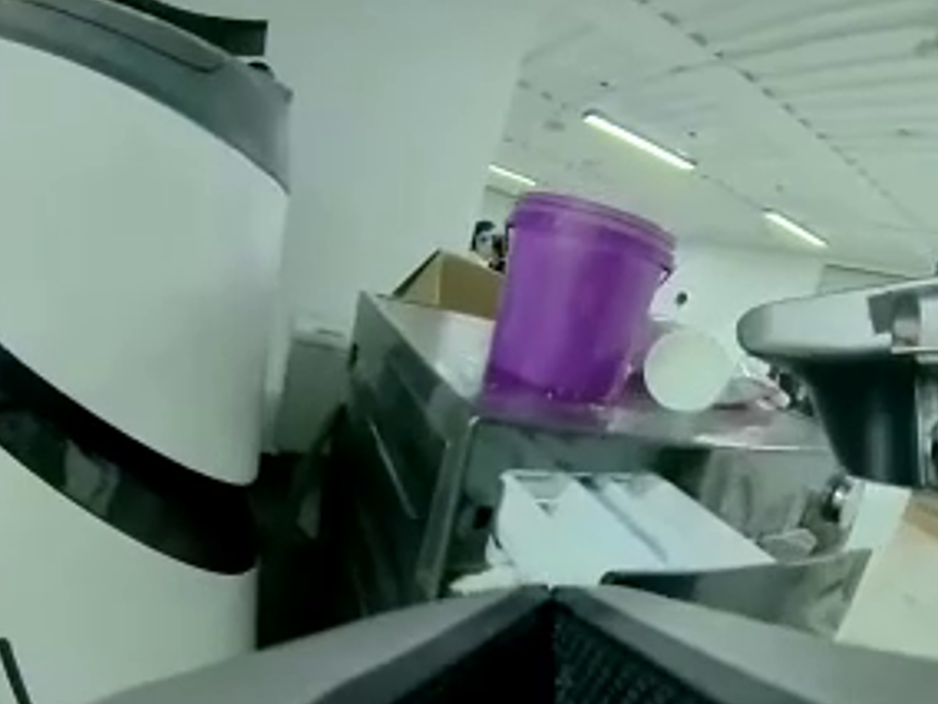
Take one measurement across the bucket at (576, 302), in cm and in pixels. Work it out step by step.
True span ~ 14.5 cm
Edge pixels: (503, 290), (651, 327)
Span in the image = sqrt((651 - 503)**2 + (327 - 290)**2) = 153 px
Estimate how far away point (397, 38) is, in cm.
146.3
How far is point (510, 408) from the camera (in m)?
0.34
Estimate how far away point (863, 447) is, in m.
0.22
